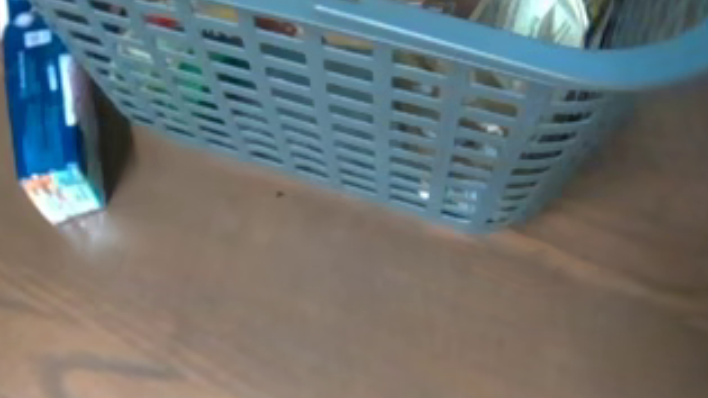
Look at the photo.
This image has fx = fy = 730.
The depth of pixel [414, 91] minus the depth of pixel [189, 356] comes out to -12.0 cm.
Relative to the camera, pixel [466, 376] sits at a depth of 52.3 cm.
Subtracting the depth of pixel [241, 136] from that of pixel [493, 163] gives -10.1 cm.
